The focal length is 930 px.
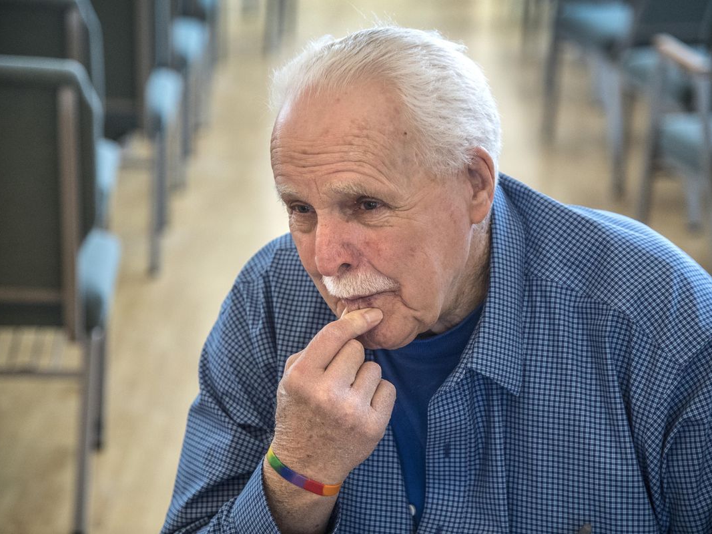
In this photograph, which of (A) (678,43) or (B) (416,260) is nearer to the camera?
(B) (416,260)

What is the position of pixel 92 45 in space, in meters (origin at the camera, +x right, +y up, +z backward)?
(-0.70, 0.59, -2.50)

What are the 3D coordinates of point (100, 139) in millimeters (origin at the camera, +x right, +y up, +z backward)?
(-789, 393, -2901)

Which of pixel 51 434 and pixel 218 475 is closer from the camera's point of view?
pixel 218 475

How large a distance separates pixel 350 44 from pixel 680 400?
0.58 metres

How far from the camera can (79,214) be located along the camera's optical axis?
6.71 feet

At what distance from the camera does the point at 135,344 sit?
297 cm

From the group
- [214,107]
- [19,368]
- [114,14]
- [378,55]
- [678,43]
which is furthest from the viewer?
[214,107]

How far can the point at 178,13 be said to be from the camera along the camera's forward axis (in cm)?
416

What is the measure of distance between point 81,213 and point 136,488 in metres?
0.73

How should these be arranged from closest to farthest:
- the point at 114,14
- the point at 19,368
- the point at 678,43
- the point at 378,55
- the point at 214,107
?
the point at 378,55 → the point at 19,368 → the point at 114,14 → the point at 678,43 → the point at 214,107

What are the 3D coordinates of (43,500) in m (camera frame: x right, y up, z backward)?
(-0.76, -0.57, -2.29)

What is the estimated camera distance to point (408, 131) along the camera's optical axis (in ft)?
3.50

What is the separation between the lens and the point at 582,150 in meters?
4.64

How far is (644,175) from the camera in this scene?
3666mm

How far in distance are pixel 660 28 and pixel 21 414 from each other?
3026 mm

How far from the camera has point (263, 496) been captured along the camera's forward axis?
109 centimetres

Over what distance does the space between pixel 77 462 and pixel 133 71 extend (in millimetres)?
1358

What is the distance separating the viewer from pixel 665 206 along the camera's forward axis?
392 centimetres

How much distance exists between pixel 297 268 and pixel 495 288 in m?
0.27

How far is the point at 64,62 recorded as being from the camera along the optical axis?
2467mm

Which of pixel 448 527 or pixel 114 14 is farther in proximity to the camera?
pixel 114 14

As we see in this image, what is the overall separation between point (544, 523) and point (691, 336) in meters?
0.30
